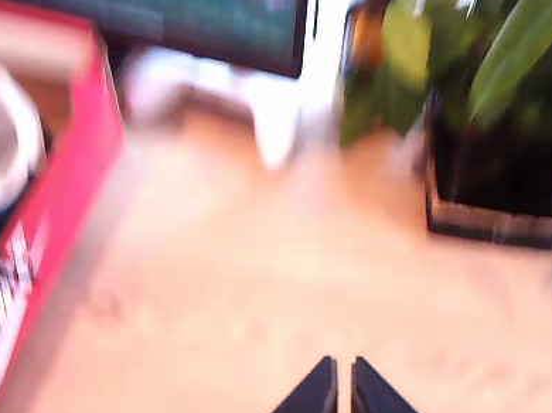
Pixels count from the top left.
Estimate the true distance between point (351, 338) and the box wall @ (20, 309).
[1] 40.7 cm [2] 22.3 cm
[2]

What's the depth of point (210, 260) in this frame?
[1] 24.8 cm [2] 50.1 cm
[2]

i need the depth for the box wall @ (20, 309)
[1] 192.9 cm [2] 70.8 cm [3] 116.9 cm [4] 42.9 cm
[4]

Determine whether point (285, 372) is positioned at a distance of less than 23 cm from the camera.
[1] No [2] Yes
[1]

For the log: distance between point (285, 372) and point (241, 38)?
[1] 23.2 cm [2] 47.5 cm
[1]

What's the depth to point (445, 208)?
[1] 220.3 cm [2] 49.0 cm [3] 103.9 cm
[2]

